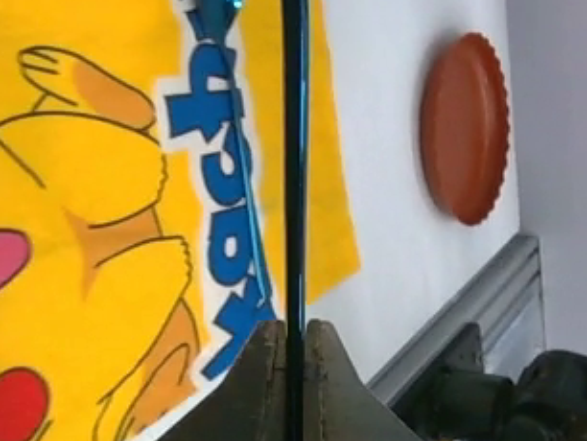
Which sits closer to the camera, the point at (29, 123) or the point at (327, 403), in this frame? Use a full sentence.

Between the point at (327, 403) and the point at (29, 123), the nearer to the camera turns out to be the point at (327, 403).

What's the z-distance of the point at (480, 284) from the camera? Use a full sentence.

By my estimate, the point at (480, 284) is 764 mm from the camera.

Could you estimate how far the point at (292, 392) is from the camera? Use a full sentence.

The estimated depth of the point at (292, 392) from the camera is 105 mm.

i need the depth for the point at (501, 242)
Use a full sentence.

By my estimate, the point at (501, 242) is 813 mm from the camera.

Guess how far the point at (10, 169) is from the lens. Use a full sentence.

Along the camera's viewing axis, the point at (10, 169) is 309 mm out.

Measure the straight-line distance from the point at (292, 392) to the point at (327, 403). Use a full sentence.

The vector from the point at (292, 392) to the point at (327, 403) has a length of 8 mm.

